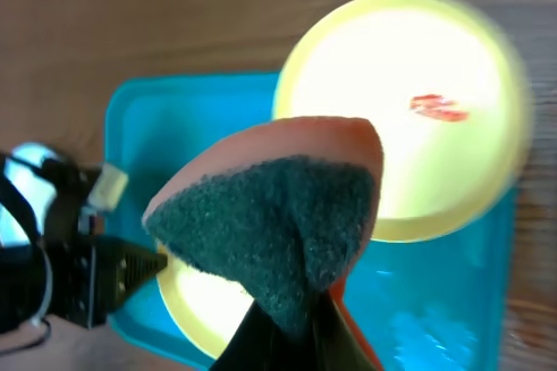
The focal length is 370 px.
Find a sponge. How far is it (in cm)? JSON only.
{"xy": [274, 212], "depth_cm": 7.5}
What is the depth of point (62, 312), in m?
0.284
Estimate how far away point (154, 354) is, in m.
0.432
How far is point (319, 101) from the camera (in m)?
0.310
